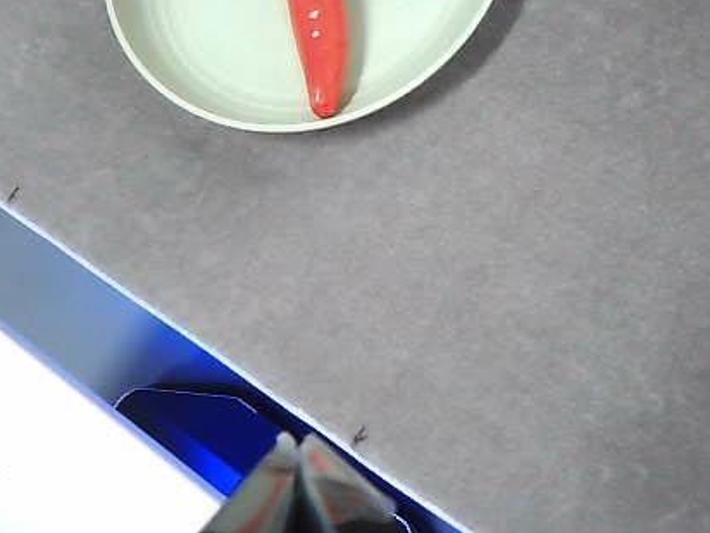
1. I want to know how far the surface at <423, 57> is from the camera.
About 37.1 cm.
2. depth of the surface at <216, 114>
About 37.5 cm.
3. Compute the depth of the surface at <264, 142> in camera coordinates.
About 38.4 cm.
